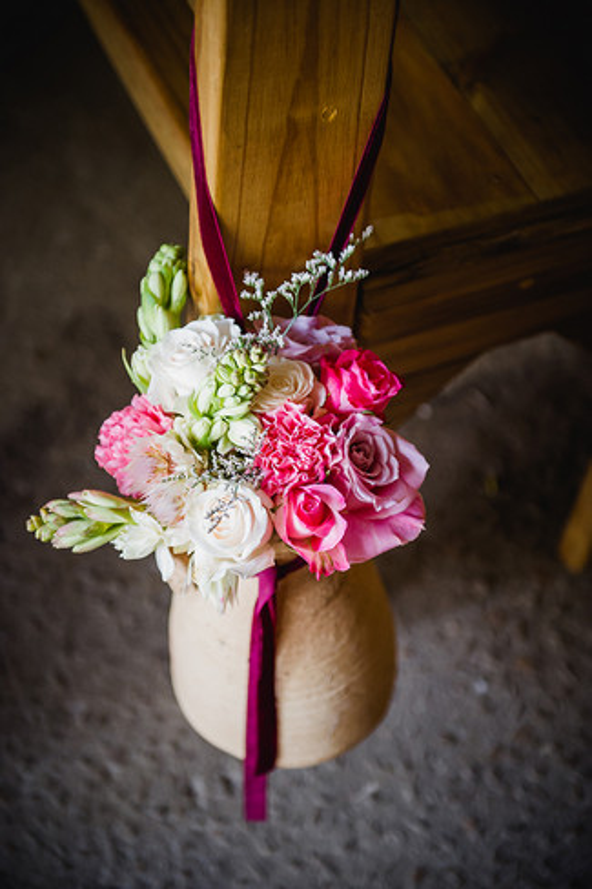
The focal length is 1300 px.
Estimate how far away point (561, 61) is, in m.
1.065
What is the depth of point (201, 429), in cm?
79.0
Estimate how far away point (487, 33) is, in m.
1.071
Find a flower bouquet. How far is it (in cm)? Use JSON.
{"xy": [257, 498], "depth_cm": 77.3}
